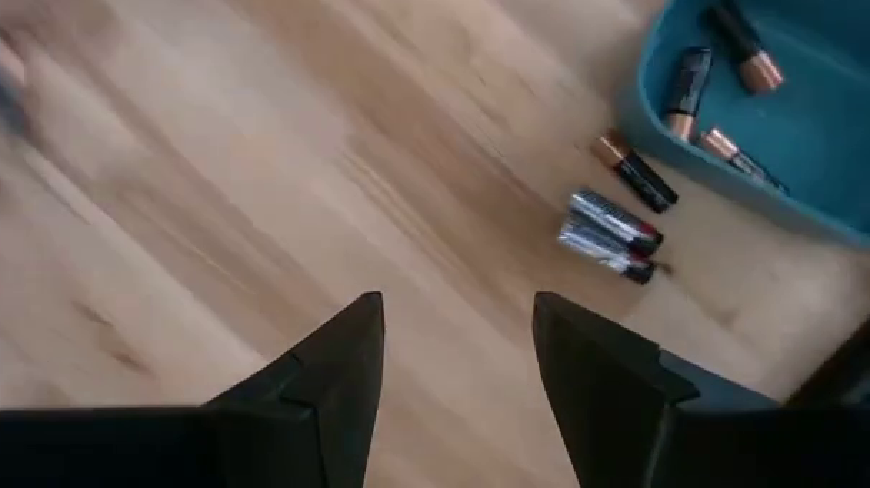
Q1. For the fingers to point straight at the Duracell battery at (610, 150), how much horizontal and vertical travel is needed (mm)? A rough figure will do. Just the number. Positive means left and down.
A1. [-84, -13]

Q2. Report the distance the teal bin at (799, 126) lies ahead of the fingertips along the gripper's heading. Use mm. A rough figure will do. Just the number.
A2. 133

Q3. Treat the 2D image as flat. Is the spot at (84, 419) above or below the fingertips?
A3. below

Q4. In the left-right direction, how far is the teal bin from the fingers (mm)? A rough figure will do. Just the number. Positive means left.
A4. -173

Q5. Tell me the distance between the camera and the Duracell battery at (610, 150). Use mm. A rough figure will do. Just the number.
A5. 232

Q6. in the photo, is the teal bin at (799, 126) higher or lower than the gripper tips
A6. higher

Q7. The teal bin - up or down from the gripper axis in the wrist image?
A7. up

